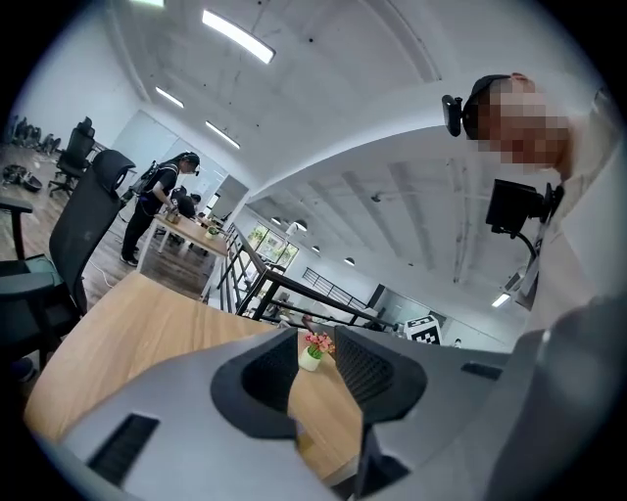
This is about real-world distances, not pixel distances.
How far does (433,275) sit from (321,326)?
18.451ft

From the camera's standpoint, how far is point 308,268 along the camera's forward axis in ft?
22.30

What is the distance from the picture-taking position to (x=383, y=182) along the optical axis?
9.479ft

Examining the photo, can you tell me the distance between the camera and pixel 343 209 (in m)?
4.86

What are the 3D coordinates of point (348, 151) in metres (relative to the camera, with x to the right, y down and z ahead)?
(0.262, -0.830, 1.053)

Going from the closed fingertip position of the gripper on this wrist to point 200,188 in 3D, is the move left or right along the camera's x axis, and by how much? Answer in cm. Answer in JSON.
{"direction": "left", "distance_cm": 354.3}

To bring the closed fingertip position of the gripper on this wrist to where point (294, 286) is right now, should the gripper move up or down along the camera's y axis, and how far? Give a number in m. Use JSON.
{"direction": "down", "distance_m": 0.248}

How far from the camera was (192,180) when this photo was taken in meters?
3.41

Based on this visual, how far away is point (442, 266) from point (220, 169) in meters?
7.86

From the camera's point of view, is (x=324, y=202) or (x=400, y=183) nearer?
(x=400, y=183)

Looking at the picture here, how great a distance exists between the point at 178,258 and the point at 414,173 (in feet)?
14.94

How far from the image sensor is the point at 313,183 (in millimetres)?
4339

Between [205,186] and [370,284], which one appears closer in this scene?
[205,186]

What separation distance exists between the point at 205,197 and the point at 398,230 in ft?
19.65

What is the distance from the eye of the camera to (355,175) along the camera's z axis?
3218 mm

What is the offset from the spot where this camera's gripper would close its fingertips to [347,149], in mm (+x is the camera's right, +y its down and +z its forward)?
(251, -915, 958)

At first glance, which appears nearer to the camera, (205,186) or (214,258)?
(214,258)

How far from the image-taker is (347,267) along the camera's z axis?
6.46 meters

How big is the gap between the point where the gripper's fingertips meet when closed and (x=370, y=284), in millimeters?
6482

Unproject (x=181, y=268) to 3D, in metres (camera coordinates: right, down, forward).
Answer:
(-2.221, 0.265, 1.944)

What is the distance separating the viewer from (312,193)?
496.9 centimetres

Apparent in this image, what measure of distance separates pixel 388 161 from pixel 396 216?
3125 millimetres

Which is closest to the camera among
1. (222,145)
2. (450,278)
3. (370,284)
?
(222,145)

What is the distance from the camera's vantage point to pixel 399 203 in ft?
10.15

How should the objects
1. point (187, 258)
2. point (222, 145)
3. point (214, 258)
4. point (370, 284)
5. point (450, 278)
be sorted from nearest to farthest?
1. point (187, 258)
2. point (214, 258)
3. point (222, 145)
4. point (450, 278)
5. point (370, 284)

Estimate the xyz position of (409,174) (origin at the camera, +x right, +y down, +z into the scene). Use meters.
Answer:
(1.730, -1.442, 2.273)

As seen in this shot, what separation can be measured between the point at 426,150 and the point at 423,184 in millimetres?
2179
